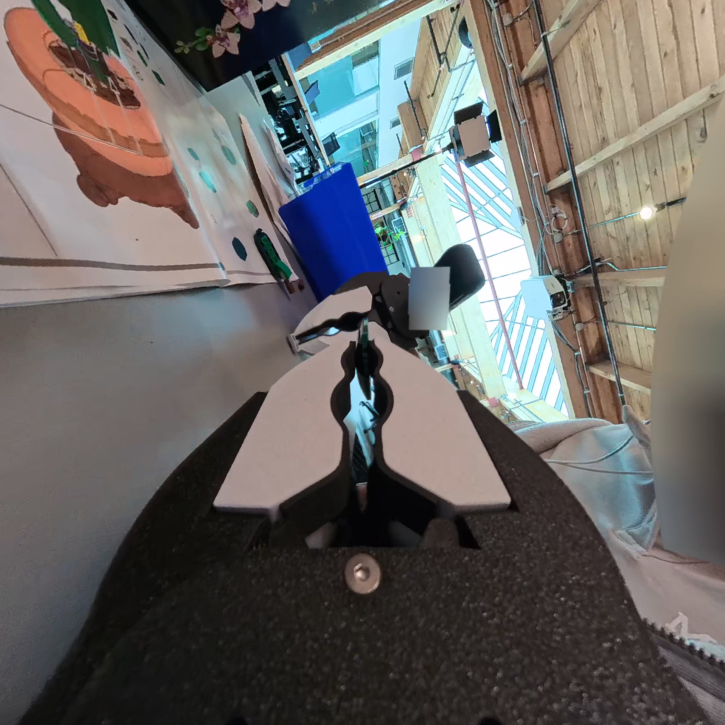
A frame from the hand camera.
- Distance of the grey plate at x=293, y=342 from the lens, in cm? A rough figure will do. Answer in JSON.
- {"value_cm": 26}
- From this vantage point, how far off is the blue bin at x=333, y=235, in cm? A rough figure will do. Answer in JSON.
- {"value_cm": 40}
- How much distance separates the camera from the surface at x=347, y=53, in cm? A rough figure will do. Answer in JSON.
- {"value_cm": 363}
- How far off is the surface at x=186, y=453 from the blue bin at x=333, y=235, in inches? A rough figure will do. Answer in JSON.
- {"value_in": 14}
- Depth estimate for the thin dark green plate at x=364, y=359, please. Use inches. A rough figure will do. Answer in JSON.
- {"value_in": 5}
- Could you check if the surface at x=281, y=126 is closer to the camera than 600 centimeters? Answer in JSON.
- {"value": true}
